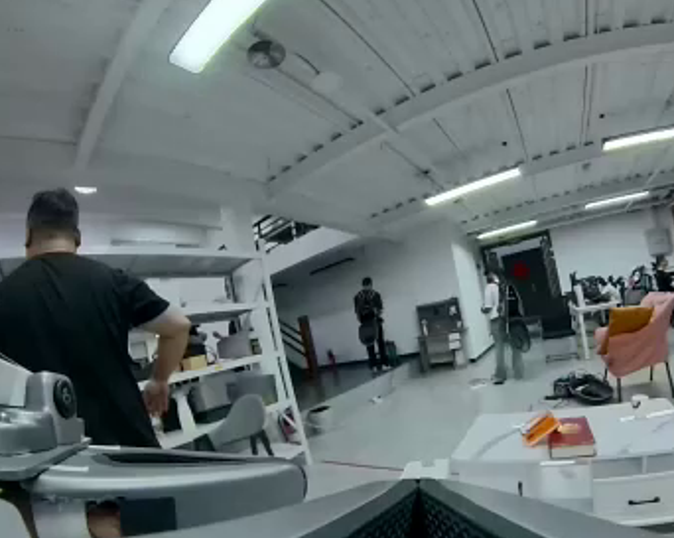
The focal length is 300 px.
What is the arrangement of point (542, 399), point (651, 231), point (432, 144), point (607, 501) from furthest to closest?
point (651, 231)
point (432, 144)
point (542, 399)
point (607, 501)

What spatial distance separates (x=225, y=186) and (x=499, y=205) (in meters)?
4.492

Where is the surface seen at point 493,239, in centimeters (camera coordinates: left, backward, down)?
(-298.0, -530.7, -67.1)

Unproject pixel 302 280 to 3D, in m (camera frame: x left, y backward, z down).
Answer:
(0.732, -6.498, 0.243)

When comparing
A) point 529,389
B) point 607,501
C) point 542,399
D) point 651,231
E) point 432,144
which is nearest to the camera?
point 607,501

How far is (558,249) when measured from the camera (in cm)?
475.0

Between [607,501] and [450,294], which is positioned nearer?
[607,501]

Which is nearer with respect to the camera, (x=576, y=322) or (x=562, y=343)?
(x=576, y=322)

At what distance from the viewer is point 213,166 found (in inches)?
119.19

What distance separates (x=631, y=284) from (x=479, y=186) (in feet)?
9.015

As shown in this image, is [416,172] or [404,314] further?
[404,314]

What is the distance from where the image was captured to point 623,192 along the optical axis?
3.771 metres

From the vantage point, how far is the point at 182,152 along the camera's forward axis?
271.5 cm

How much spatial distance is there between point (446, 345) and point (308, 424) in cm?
293.0

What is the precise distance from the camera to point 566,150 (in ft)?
10.114

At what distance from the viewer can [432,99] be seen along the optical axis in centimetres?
224.4

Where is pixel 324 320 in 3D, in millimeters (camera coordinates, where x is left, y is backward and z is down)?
(280, -6174, 1040)

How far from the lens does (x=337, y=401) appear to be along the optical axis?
343.7 cm

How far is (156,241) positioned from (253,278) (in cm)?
295.7

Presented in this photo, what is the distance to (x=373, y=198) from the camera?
428.1 centimetres

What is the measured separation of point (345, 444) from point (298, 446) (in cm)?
47.0

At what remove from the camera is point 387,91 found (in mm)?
2351

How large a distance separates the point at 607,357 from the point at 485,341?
4001 mm
